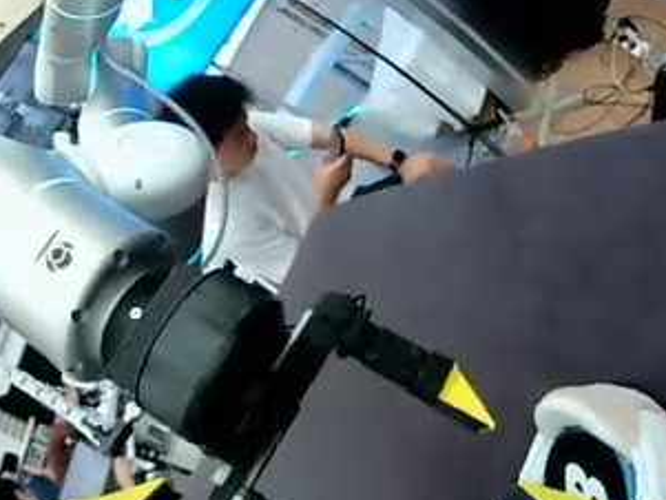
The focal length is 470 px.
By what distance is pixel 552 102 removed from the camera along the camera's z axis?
1797 mm

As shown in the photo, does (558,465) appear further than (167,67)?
No

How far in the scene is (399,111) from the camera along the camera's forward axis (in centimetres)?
217.3

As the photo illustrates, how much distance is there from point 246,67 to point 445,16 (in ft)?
9.01

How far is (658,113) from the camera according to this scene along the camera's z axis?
0.86 meters

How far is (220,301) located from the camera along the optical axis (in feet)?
0.54

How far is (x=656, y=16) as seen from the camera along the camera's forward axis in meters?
1.41

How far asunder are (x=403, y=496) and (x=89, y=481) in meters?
2.06

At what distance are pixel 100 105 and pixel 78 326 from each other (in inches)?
16.39

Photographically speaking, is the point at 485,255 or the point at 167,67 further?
the point at 167,67

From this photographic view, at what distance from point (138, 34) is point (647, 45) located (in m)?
1.85

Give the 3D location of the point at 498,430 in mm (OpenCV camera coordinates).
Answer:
(136, 144, 343)

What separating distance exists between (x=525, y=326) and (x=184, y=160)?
0.31 m

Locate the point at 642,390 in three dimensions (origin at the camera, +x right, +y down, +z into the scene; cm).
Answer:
(20.8, 8.8, 25.3)

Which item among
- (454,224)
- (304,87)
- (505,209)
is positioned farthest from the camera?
(304,87)

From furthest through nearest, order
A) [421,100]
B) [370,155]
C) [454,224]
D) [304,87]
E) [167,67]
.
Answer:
[304,87] > [421,100] > [167,67] > [370,155] > [454,224]

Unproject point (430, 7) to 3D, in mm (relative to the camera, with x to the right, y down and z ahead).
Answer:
(370, -964, 1642)

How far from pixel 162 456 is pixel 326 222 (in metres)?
1.97

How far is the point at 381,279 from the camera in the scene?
64.8 cm

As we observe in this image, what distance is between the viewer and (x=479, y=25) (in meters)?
1.71

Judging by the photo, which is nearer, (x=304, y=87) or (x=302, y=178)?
(x=302, y=178)

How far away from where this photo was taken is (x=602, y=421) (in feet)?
0.54

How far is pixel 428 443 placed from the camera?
1.324ft
